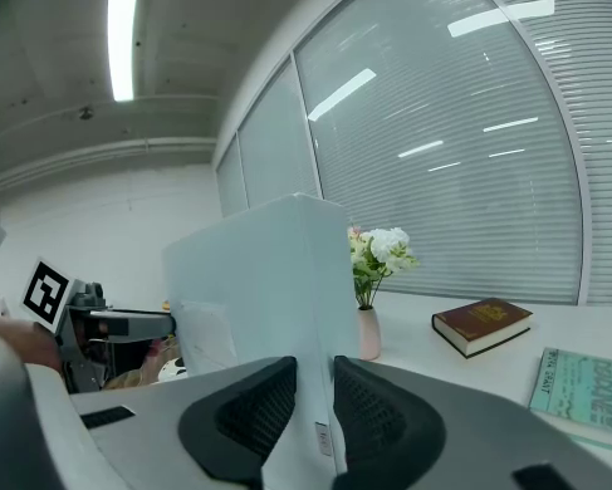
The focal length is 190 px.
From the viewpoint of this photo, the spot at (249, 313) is 0.119 metres away.
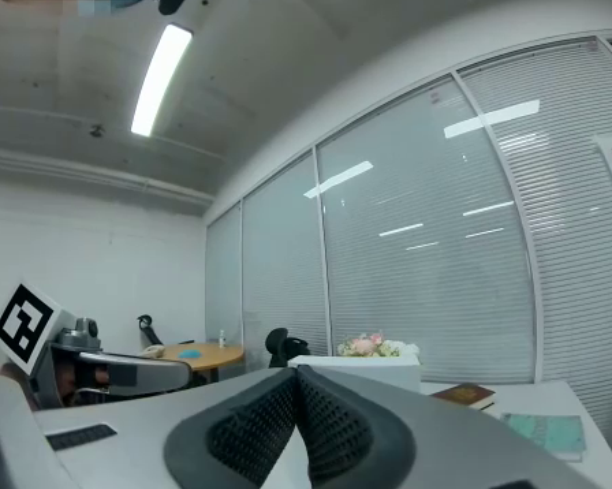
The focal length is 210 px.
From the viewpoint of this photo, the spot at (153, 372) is 0.124 metres away.
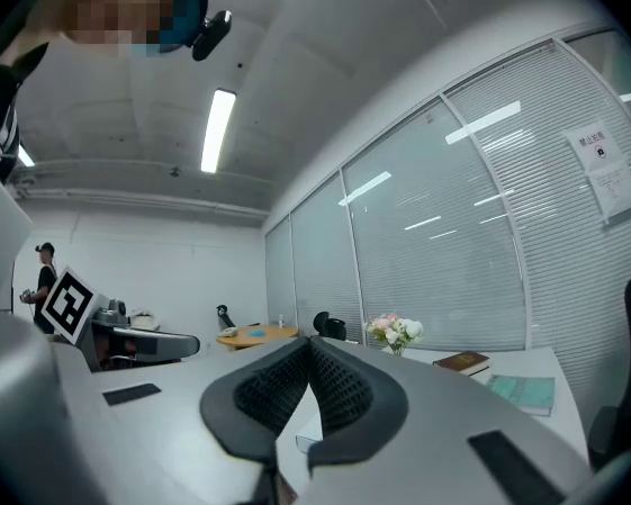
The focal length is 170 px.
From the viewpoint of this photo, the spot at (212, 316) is 2.655 metres away.
